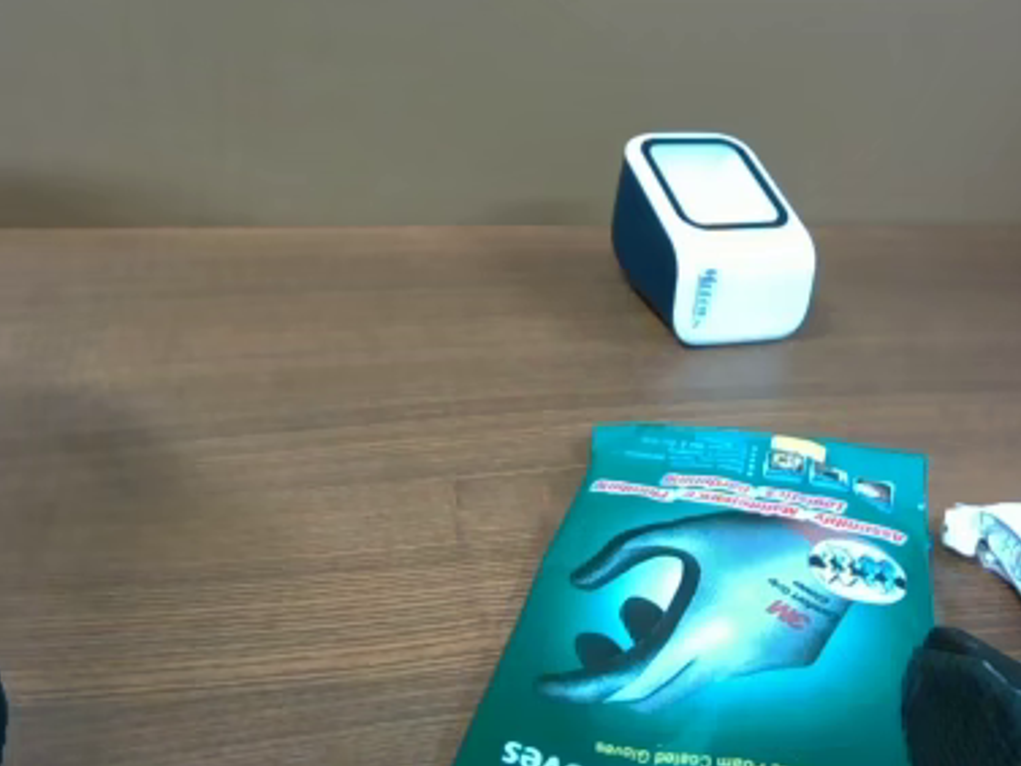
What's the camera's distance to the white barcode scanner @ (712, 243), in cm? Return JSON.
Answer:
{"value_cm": 48.6}
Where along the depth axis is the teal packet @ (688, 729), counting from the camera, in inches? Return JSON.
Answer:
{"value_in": 10.4}
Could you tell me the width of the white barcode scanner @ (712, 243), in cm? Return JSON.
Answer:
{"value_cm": 12.0}
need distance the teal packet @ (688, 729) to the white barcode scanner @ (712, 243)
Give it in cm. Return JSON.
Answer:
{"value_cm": 29.2}
